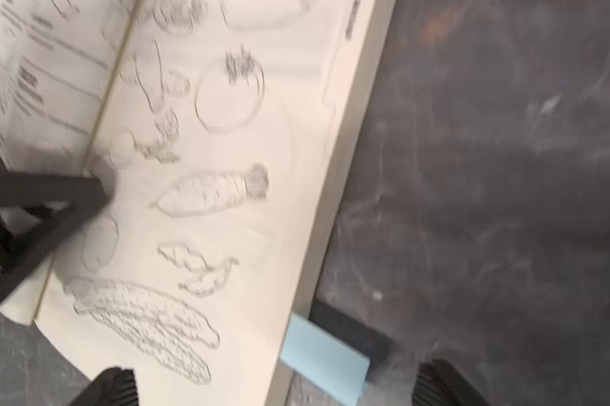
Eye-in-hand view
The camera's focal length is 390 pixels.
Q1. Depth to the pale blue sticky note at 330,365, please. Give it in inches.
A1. Estimated at 6.2 in.

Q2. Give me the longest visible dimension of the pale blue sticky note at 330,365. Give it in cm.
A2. I'd guess 3.6 cm.

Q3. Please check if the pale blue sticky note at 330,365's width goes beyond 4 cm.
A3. no

